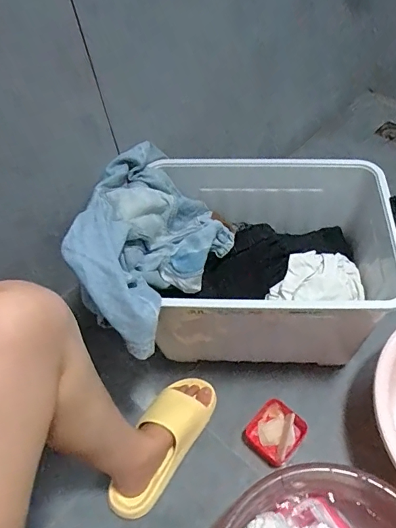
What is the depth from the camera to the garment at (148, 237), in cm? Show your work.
Edges: (194, 199), (100, 324)
True size across the line of sight ≈ 25.0 cm
Apparent size = √((194 − 100)² + (324 − 199)²) = 156 px
Focal length ≈ 420 px
Depth = focal length × true size ÷ apparent size = 420 × 25.0 ÷ 156 = 67.3 cm
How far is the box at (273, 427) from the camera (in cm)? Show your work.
Edges: (293, 411), (257, 454)
True size across the line of sight ≈ 10.1 cm
Apparent size = √((293 − 257)² + (454 − 411)²) = 56 px
Depth = focal length × true size ÷ apparent size = 420 × 10.1 ÷ 56 = 75.8 cm
